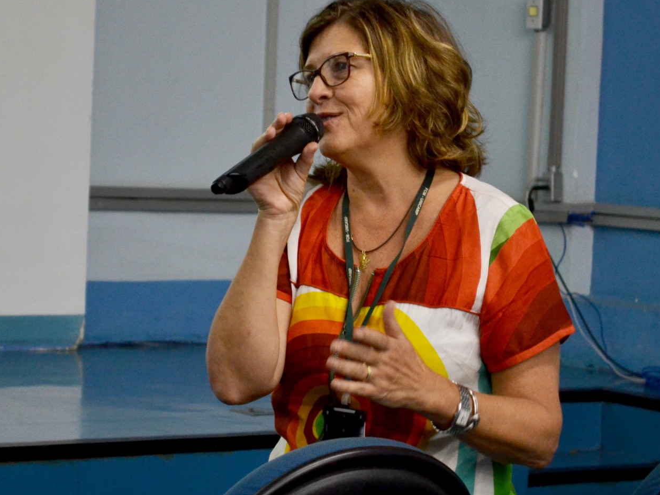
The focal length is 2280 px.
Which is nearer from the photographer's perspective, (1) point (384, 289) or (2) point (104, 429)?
(1) point (384, 289)

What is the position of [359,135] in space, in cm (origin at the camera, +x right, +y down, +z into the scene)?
(4, -16, 324)

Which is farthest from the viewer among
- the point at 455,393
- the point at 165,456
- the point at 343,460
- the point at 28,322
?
the point at 28,322

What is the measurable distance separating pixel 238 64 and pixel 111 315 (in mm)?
1482

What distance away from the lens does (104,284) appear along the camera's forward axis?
10048 millimetres

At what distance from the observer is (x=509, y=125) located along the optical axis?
35.9 feet

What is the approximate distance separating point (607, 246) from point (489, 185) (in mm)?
6825

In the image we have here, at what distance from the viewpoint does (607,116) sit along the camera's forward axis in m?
10.2

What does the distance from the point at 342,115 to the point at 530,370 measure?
0.47m

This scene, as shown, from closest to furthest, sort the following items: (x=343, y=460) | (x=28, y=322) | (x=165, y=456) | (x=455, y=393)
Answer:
(x=343, y=460) → (x=455, y=393) → (x=165, y=456) → (x=28, y=322)

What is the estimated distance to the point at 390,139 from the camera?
3.29m

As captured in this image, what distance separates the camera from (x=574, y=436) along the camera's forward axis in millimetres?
8685

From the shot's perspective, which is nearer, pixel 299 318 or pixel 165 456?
pixel 299 318

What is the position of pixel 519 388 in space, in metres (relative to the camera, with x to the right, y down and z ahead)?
(0.26, 0.19, 3.07)

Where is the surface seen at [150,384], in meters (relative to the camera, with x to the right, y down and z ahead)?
(-0.62, 0.47, 7.87)

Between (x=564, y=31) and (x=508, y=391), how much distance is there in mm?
7281

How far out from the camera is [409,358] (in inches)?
107

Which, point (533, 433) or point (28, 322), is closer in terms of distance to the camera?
point (533, 433)

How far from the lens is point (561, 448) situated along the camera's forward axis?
8.68 meters

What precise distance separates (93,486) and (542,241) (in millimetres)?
2995

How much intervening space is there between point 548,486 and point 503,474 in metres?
4.61

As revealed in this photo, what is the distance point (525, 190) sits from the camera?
1071 centimetres

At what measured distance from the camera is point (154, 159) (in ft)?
34.1
